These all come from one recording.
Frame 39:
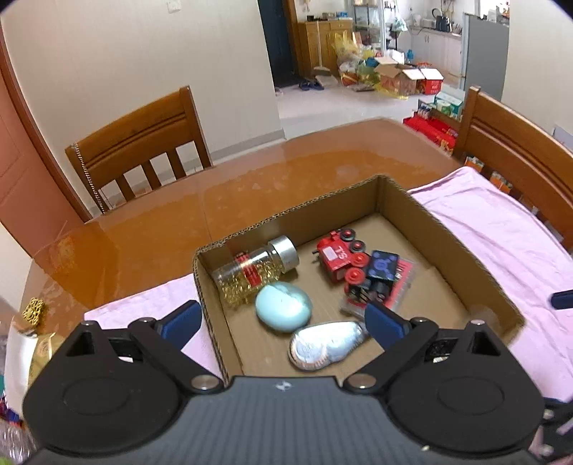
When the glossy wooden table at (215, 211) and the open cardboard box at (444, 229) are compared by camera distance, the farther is the glossy wooden table.
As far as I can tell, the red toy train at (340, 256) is 27.8 cm from the camera.
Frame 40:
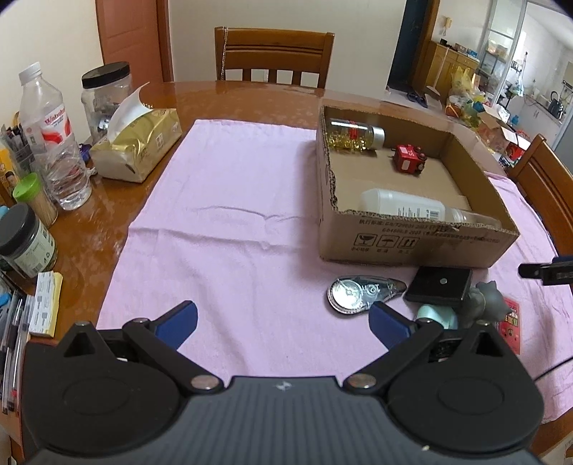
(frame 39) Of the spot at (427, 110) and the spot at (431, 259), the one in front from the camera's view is the spot at (431, 259).
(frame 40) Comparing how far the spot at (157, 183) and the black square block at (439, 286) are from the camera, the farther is the spot at (157, 183).
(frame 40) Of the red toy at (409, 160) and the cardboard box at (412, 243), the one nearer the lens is the cardboard box.
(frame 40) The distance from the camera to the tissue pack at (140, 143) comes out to 31.0 cm.
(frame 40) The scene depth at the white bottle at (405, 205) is 23.7 cm.
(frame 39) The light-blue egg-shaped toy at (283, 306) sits 25.5 cm from the camera.
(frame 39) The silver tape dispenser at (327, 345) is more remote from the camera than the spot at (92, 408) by 18.8 cm.
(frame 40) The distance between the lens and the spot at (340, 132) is 37.1 cm.
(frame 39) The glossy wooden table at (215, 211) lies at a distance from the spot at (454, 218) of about 36.9 cm.
